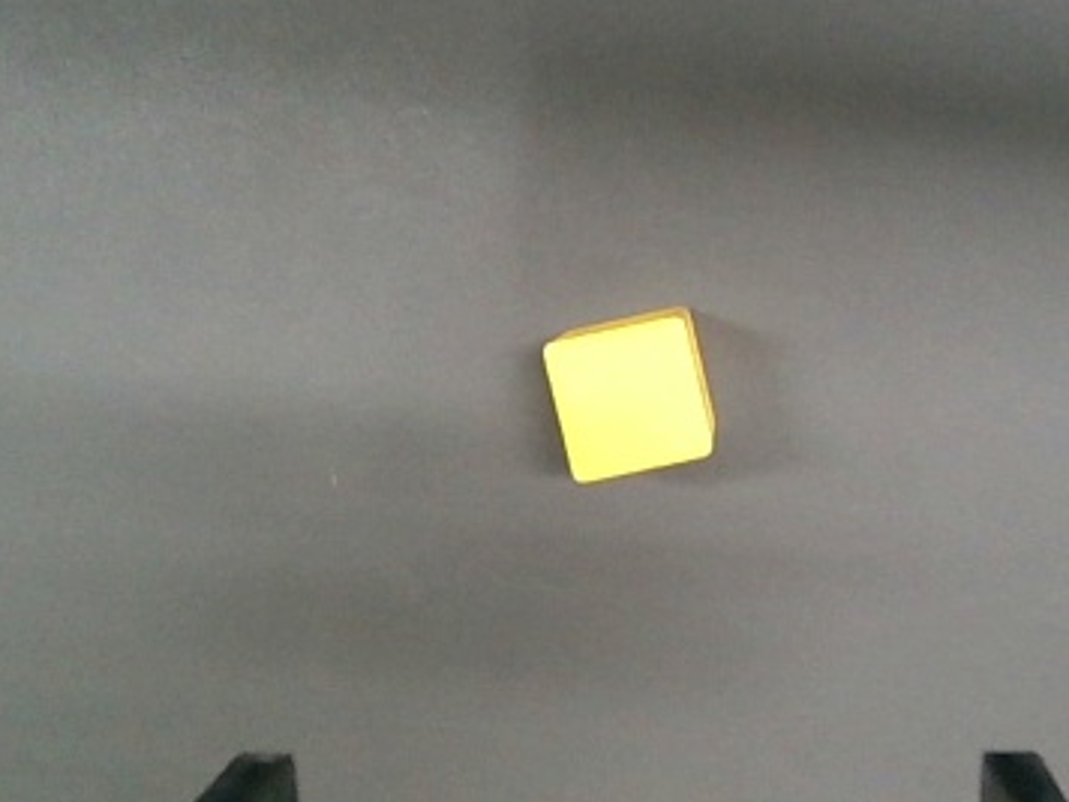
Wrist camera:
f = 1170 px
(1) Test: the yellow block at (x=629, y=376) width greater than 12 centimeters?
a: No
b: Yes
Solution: a
